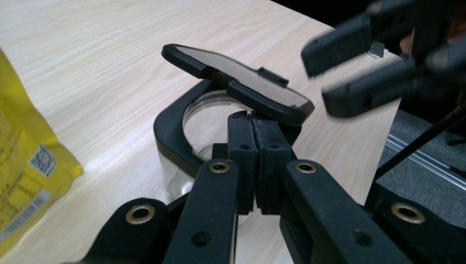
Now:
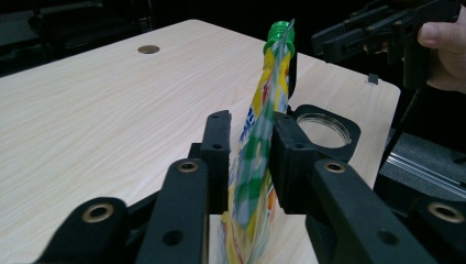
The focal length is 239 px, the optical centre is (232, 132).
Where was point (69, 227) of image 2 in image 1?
on the gripper
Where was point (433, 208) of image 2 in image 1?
on the gripper
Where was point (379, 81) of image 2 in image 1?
[385, 53]
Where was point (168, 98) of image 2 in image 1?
[73, 63]
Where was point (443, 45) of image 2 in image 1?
out of view
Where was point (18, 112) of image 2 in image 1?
out of view
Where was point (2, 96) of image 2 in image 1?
out of view
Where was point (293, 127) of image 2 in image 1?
on the gripper
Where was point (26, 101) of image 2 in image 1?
out of view
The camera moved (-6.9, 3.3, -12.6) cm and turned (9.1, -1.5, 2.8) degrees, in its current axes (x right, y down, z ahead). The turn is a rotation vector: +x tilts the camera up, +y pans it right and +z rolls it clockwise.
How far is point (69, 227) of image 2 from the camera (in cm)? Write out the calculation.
Same point in image 1: it moves with the camera, so can't triangulate
Estimated depth: about 5.3 cm
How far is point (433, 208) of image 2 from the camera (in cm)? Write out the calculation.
Same point in image 1: it moves with the camera, so can't triangulate
Estimated depth: about 6.0 cm
